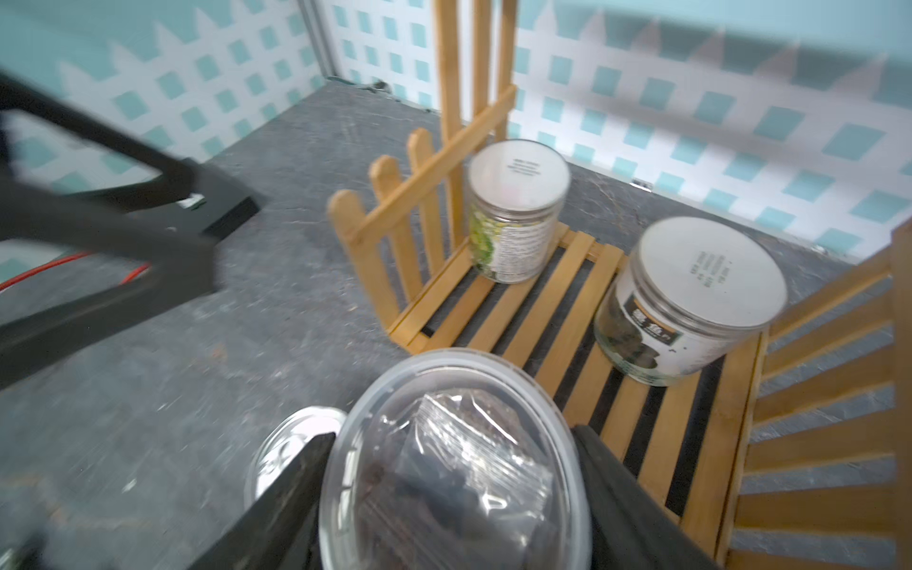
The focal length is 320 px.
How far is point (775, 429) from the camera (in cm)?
26.2
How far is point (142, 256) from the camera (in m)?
0.084
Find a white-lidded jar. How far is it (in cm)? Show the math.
Pixel: (517, 171)
Edge pixels: (470, 211), (559, 211)
Span in pixels = 559 − 470 = 89 px
Actual span ≈ 7.4 cm
Distance from the camera = focal length × actual span / span in pixels = 320 × 7.4 / 89 = 26.6 cm
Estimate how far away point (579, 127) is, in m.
0.461
